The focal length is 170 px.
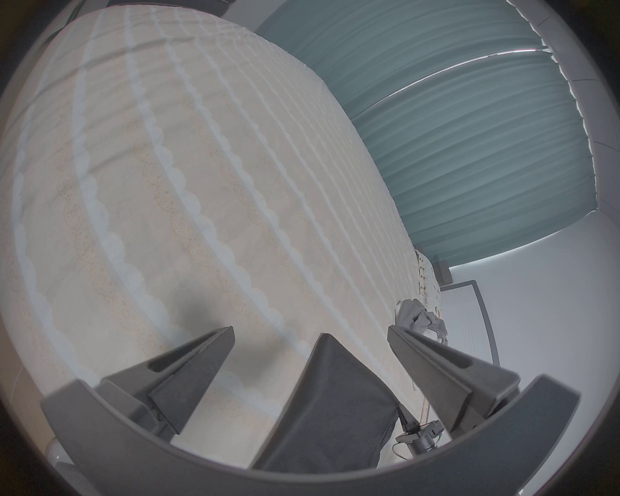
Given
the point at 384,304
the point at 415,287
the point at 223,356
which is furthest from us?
the point at 415,287

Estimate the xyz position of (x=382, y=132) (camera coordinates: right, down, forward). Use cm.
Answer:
(61.4, -97.2, 116.1)

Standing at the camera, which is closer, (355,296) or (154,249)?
(154,249)

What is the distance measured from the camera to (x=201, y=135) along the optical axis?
151 millimetres

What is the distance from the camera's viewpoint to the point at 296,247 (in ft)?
0.729

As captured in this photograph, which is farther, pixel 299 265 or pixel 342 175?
pixel 342 175

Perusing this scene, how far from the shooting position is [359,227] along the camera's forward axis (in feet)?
1.354

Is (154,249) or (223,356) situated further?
(154,249)

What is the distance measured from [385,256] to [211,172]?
0.523m

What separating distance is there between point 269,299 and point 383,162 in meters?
1.539

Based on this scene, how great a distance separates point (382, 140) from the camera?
1198mm

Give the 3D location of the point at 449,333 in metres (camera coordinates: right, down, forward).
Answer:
(0.994, 0.598, 0.890)

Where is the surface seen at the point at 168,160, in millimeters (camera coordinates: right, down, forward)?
(-136, -84, 120)

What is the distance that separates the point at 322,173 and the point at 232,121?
206 millimetres

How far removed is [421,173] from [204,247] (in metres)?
1.612

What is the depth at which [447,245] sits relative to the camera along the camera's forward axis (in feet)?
4.513

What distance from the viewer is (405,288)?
25.20 inches

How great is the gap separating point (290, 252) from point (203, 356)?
0.524 ft

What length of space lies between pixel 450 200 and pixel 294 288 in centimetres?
164.9

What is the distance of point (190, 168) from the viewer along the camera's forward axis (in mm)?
137

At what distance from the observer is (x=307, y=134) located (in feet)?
1.143

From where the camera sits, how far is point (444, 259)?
145.4cm

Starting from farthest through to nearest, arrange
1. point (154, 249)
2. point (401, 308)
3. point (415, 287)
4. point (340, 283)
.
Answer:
point (415, 287) → point (401, 308) → point (340, 283) → point (154, 249)
